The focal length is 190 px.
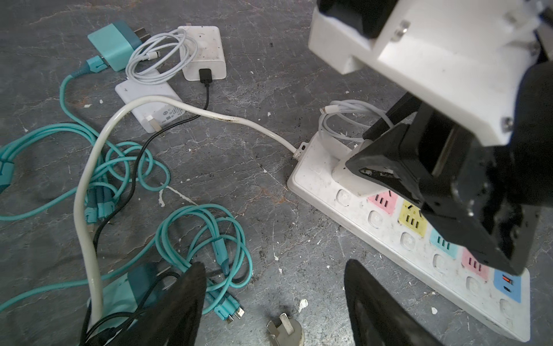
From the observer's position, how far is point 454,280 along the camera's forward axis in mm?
214

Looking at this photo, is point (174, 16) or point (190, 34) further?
point (174, 16)

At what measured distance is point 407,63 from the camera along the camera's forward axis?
6.5cm

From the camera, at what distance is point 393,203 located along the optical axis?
0.228 meters

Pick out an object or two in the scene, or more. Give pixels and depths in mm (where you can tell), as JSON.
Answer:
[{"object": "white plug", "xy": [350, 175]}, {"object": "teal plug", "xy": [115, 45], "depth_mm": 235}]

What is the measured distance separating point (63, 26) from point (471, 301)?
58.8cm

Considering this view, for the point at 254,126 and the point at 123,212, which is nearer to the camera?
the point at 123,212

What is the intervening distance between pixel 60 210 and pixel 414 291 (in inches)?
15.43

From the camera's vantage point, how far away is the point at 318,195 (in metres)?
0.214

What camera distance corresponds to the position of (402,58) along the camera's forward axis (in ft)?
0.212

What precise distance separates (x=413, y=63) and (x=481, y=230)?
0.083 m

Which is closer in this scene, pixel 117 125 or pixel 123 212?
pixel 123 212

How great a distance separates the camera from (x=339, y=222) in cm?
23.0

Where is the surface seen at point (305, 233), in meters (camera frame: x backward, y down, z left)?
(-0.227, 0.075, -0.034)

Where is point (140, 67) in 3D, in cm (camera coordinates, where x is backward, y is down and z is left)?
(-25.9, -12.2, 18.2)

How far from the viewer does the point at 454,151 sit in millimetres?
88

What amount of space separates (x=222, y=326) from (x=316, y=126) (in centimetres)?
24.4

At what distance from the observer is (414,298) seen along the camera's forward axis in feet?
0.746
